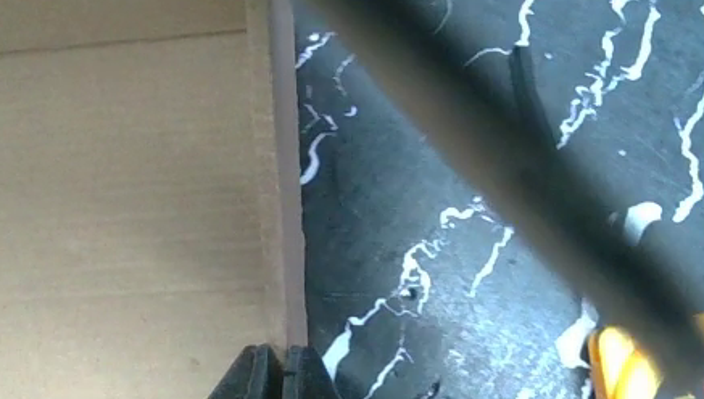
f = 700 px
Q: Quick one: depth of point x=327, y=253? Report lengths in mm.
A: Around 207 mm
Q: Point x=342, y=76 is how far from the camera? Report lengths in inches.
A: Around 8.6 in
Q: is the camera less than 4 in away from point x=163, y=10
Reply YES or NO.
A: NO
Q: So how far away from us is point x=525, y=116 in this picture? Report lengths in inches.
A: Around 8.4 in
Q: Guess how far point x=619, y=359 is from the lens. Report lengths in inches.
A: Around 7.0 in
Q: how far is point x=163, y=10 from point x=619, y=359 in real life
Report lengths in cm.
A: Around 15.8 cm
